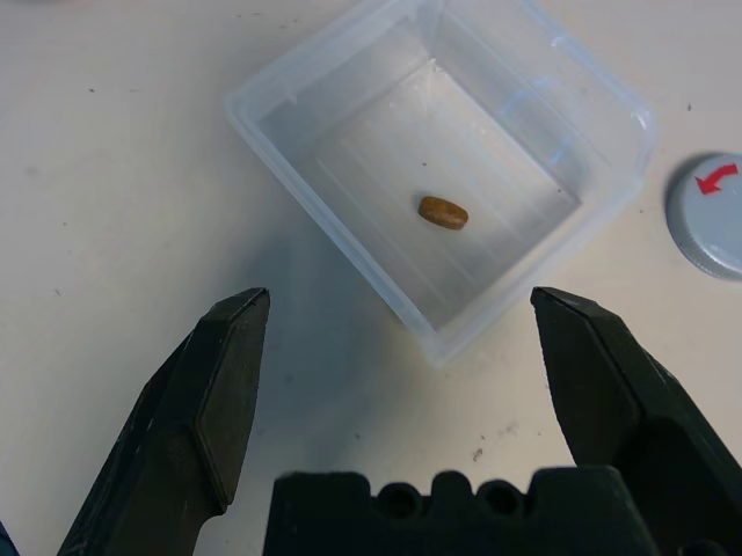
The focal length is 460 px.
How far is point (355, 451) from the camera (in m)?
0.163
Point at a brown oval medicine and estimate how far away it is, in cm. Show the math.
Location: (438, 211)
Opposite edges: (419, 204), (467, 222)
Size in the image = sqrt((467 - 419)**2 + (222 - 204)**2) = 51 px
Real size ~ 1.9 cm
Distance = focal length * real size / size in the image = 460 * 1.9 / 51 = 17.1 cm
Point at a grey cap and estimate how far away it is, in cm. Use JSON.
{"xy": [704, 203], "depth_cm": 17.4}
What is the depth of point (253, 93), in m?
0.201
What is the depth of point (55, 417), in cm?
16.7
